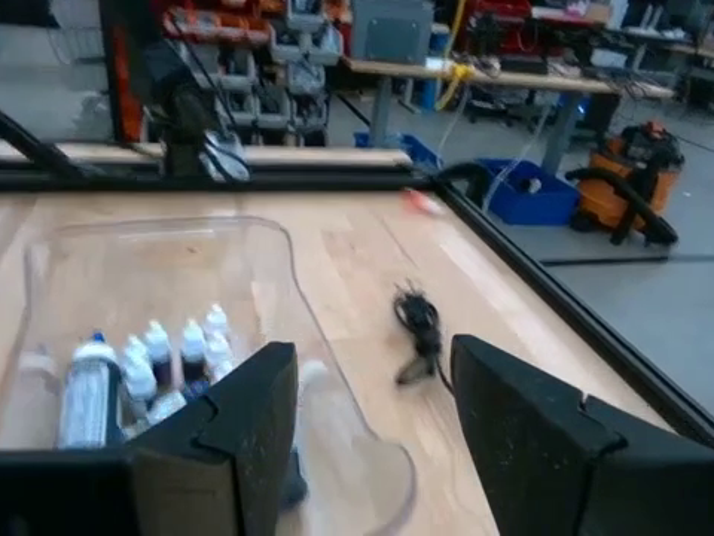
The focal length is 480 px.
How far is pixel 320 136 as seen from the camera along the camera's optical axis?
230.1cm

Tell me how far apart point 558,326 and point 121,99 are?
2.379 meters

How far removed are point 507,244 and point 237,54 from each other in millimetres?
1851

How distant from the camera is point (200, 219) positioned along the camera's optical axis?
0.557 m

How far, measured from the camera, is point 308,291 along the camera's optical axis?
1.528ft

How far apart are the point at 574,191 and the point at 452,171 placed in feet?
7.578

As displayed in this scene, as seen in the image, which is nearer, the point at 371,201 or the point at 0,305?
the point at 0,305

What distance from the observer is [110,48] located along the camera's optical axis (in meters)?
2.144

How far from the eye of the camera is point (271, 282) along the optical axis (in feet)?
1.537

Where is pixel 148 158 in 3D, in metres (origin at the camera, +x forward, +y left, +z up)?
(0.647, 0.289, 0.151)

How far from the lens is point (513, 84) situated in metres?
2.408

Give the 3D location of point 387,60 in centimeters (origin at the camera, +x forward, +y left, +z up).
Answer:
(218.6, -13.3, 93.5)

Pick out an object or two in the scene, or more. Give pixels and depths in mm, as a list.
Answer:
- tub (342,402): 351 mm

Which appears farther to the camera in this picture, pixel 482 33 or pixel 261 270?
pixel 482 33

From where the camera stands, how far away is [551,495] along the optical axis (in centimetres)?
6.9

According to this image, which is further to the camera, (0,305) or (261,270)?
(261,270)

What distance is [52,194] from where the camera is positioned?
55.7cm

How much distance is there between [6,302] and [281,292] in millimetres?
234
